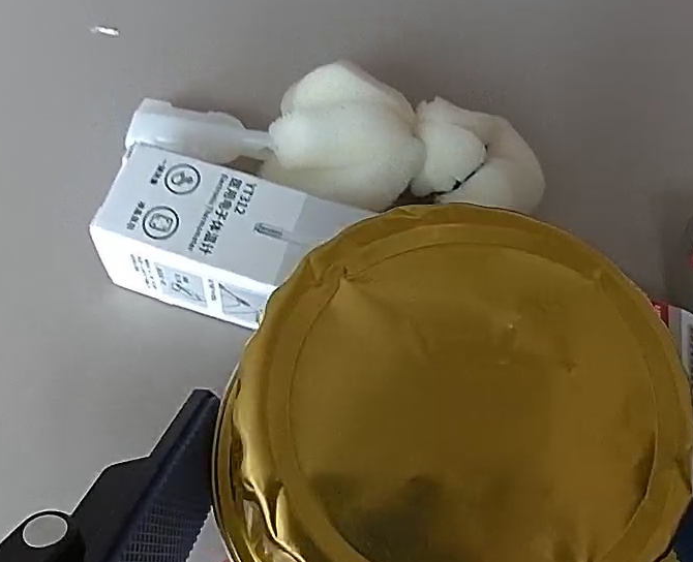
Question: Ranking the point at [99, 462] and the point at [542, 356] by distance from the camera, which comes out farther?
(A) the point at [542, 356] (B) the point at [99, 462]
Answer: B

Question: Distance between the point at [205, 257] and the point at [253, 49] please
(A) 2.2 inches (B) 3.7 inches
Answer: B

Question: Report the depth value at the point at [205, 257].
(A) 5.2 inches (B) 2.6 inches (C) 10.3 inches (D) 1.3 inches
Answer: A

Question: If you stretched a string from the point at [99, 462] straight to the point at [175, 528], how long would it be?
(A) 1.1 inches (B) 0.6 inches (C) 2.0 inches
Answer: C

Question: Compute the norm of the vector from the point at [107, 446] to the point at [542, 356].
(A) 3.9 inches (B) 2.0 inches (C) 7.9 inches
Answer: A

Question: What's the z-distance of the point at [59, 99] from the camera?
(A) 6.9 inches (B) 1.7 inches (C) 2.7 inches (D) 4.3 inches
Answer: A

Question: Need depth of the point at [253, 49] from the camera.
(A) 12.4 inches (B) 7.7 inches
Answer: B

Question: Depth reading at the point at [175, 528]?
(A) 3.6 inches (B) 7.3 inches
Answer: A

